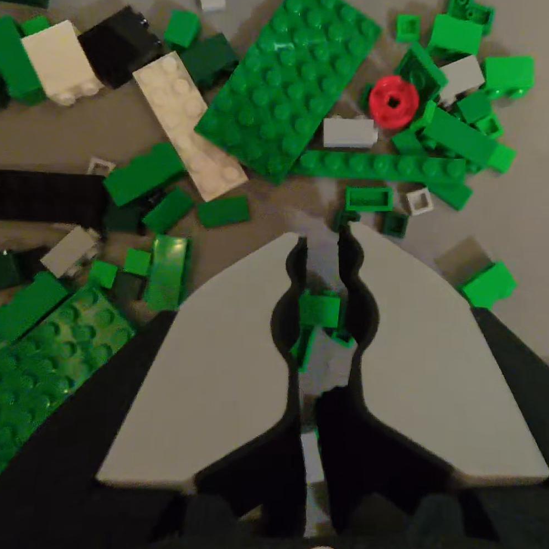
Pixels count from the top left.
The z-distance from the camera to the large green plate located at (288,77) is 5.7 in.
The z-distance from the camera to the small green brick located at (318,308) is 5.7 in.
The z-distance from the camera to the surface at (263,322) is 3.6 in.
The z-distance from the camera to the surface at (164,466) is 2.7 in.
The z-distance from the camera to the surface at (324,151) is 5.7 in.
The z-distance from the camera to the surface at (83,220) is 5.9 in.
